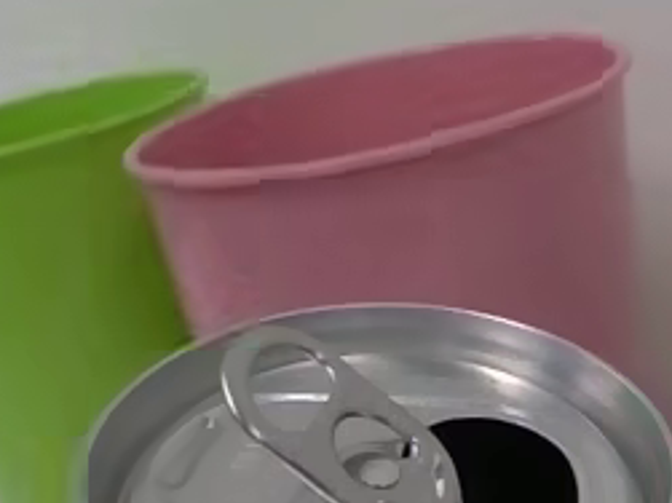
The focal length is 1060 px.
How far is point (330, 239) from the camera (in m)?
0.288
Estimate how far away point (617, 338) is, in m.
0.342
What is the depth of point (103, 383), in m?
0.453
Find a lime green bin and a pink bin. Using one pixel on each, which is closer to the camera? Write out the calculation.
Lime green bin: at (33, 276), depth ≈ 42.9 cm
Pink bin: at (523, 180), depth ≈ 29.0 cm
Compare the depths: 29.0 < 42.9
Closer: pink bin
